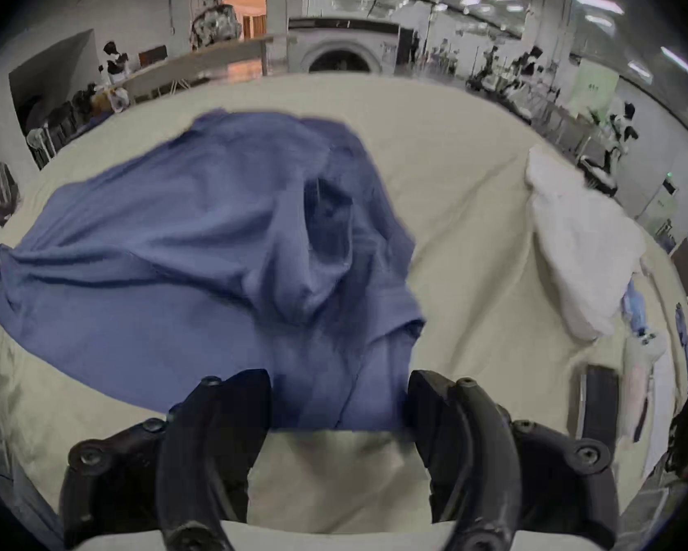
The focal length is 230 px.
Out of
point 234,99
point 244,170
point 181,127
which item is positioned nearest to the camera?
point 244,170

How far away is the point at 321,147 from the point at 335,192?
67 mm

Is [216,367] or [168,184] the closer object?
[216,367]

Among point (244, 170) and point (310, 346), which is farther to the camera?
point (244, 170)

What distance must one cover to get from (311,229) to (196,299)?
91 millimetres

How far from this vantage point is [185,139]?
0.714 feet

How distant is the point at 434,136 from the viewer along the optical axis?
0.937ft

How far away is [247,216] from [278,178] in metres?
0.050

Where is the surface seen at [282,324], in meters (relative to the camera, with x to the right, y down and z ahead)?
(-0.032, 0.025, 0.116)

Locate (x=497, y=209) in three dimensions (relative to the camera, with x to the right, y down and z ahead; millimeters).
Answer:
(157, -66, 199)

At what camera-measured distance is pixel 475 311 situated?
0.453ft

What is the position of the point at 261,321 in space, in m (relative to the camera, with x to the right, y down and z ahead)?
(-0.045, 0.026, 0.121)

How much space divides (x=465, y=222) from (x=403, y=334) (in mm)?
127

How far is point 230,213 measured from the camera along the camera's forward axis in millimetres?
145

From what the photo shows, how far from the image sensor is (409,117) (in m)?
0.326

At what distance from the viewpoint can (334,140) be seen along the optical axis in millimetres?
224

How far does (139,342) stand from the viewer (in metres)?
0.114

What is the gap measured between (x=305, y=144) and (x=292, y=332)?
179 millimetres

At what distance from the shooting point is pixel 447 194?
20.5 cm

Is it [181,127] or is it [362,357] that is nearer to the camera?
[362,357]

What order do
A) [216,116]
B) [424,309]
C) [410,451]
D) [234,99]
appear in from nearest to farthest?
[410,451]
[424,309]
[216,116]
[234,99]

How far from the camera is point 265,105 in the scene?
340mm

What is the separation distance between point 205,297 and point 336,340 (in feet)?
0.297
